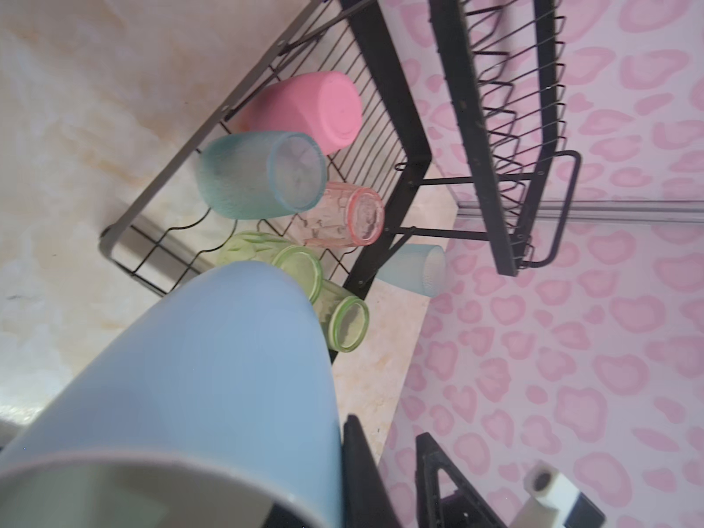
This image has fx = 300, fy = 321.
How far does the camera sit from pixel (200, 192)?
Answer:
0.283 meters.
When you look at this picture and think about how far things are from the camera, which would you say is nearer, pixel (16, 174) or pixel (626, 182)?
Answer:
Pixel (16, 174).
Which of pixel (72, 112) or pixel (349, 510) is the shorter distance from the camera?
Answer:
Pixel (349, 510).
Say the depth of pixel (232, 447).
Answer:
0.054 meters.
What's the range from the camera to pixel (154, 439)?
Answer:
0.050 meters.
